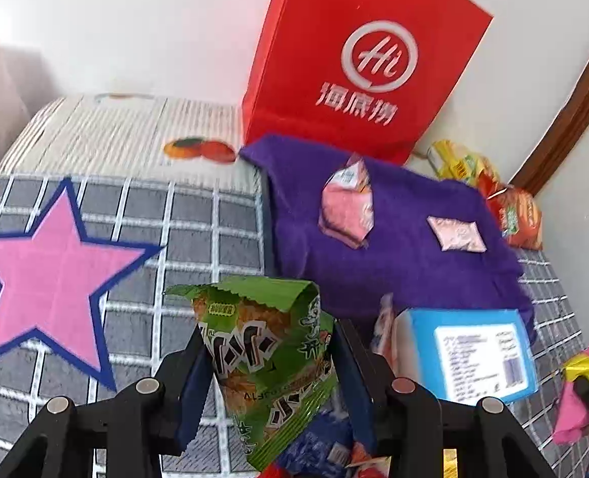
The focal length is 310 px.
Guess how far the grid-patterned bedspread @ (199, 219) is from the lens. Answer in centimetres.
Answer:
It's about 26.1 centimetres away.
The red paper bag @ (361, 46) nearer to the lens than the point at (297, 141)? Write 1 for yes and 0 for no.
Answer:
1
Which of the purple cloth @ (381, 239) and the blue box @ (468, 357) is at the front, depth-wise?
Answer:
Going with the blue box.
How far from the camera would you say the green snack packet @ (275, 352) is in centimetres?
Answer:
It's 9.1 centimetres away.
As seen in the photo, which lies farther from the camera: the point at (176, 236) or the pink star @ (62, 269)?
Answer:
My answer is the point at (176, 236).
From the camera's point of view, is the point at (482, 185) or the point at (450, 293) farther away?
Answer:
The farther one is the point at (482, 185).
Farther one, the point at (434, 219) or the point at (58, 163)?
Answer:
The point at (434, 219) sits farther back.
